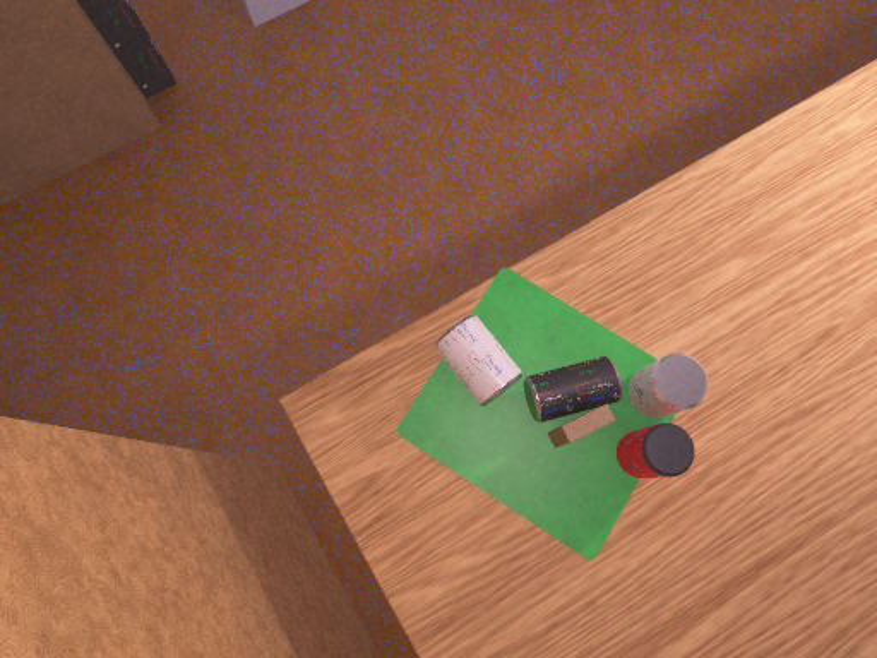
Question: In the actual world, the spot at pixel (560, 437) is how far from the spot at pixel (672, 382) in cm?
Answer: 15.8 centimetres

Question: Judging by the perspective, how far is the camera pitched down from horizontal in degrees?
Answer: 77 degrees

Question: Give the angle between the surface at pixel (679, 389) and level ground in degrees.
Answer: 0 degrees

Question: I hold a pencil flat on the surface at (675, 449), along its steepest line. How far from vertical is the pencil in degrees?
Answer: 90 degrees

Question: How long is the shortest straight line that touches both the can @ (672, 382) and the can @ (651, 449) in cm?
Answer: 2.1 centimetres

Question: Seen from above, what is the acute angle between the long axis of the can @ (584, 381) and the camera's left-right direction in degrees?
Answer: 15 degrees

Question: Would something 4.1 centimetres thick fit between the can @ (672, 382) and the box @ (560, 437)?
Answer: yes

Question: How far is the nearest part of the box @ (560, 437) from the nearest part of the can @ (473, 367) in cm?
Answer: 8.2 centimetres

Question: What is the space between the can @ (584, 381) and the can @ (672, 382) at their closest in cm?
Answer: 2.2 centimetres

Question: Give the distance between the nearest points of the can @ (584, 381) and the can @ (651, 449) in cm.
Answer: 4.5 centimetres

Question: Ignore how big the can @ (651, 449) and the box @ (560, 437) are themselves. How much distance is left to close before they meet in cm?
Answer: 3.7 centimetres

